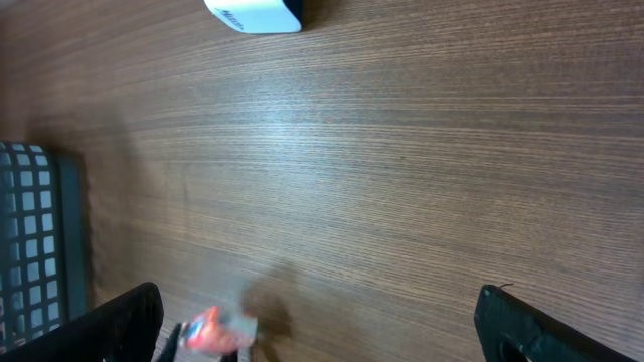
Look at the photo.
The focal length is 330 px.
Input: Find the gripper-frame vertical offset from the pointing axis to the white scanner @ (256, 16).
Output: Move 0.085 m up.
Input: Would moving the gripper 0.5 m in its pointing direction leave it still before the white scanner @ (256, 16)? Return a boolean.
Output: false
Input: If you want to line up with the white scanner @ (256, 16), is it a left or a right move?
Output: For the white scanner @ (256, 16), it's left.
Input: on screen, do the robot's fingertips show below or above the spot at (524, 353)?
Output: The robot's fingertips appear above the spot at (524, 353) in the picture.
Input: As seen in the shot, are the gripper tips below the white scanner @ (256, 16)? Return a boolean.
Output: True.
